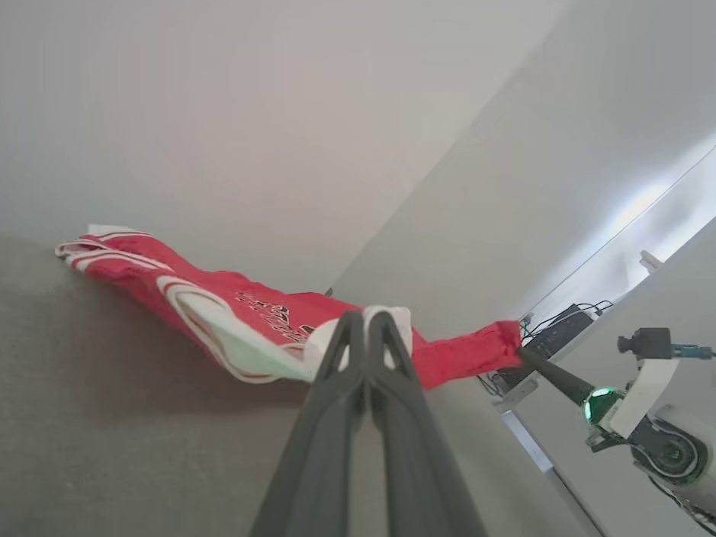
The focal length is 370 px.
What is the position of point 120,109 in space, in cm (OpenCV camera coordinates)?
(-25.5, -17.1, 41.2)

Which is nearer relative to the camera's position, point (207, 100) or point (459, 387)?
point (207, 100)

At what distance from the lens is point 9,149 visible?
0.38 meters

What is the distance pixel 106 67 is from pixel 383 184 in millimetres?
406

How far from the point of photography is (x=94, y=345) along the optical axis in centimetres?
23.7

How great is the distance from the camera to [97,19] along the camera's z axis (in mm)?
358

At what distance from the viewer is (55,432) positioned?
0.18 meters

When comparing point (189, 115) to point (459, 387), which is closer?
point (189, 115)

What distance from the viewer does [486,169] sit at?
74.7 centimetres

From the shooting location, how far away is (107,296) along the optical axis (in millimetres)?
280

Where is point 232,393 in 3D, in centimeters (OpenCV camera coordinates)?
(-9.4, 9.4, 28.1)

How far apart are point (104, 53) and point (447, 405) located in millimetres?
584

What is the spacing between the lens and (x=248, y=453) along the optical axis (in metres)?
0.25

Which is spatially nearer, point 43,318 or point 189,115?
point 43,318

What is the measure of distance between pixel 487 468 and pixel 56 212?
0.61m

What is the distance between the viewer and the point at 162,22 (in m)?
0.38

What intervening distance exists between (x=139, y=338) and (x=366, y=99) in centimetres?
43.4

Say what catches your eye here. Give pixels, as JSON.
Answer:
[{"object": "jersey", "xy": [227, 315]}]
